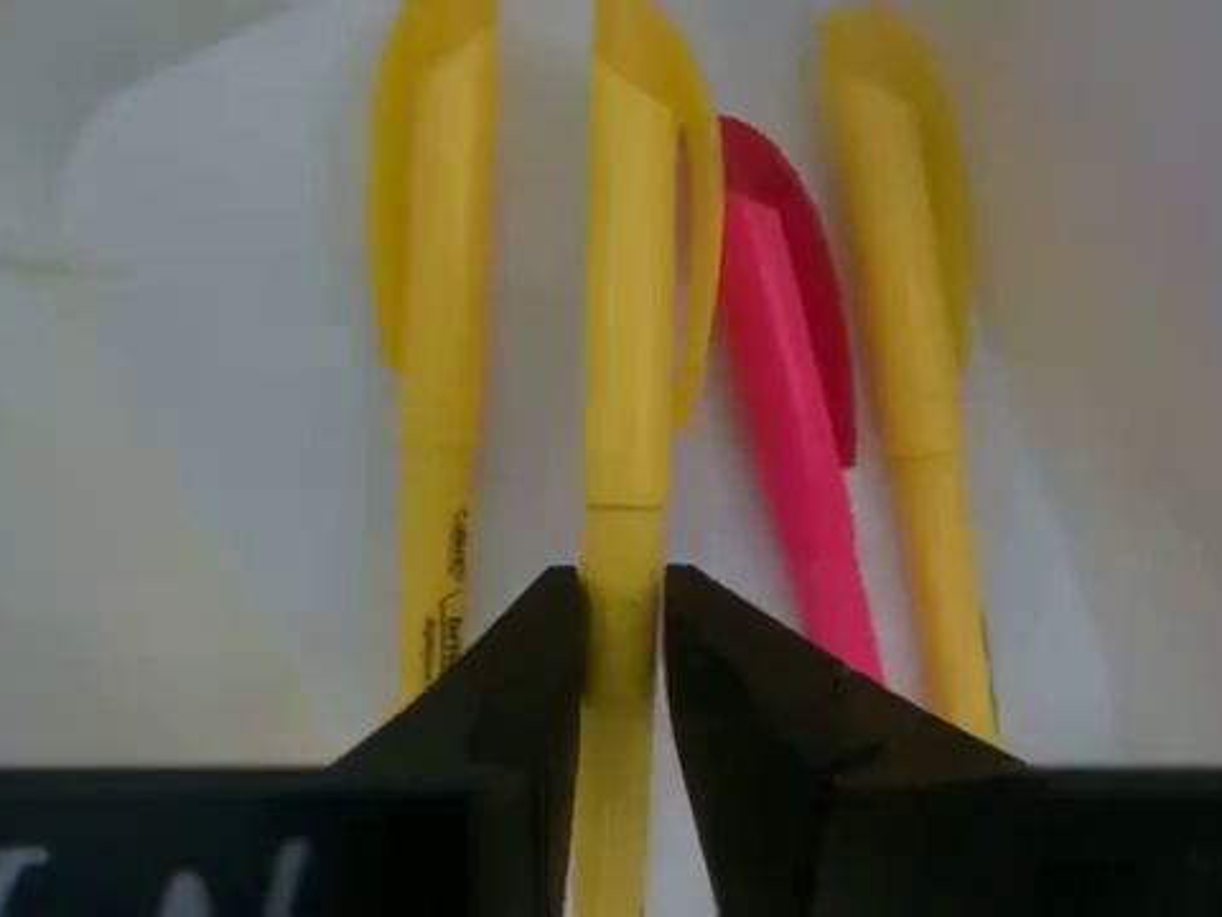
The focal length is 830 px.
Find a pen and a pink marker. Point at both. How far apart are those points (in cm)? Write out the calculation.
Pen: at (434, 80), depth ≈ 10.4 cm
Pink marker: at (780, 281), depth ≈ 11.1 cm
Offset in the image plane ≈ 5.2 cm
Depth offset = 11.1 - 10.4 = 0.7 cm
Total distance = √(offset in the image plane² + depth offset²) = √(5.2² + 0.7²) = 5.2 cm
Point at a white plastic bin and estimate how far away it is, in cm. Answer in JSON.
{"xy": [62, 385], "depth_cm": 11.6}
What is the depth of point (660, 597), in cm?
10.1
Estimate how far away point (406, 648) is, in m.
0.111
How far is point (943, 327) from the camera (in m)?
0.116
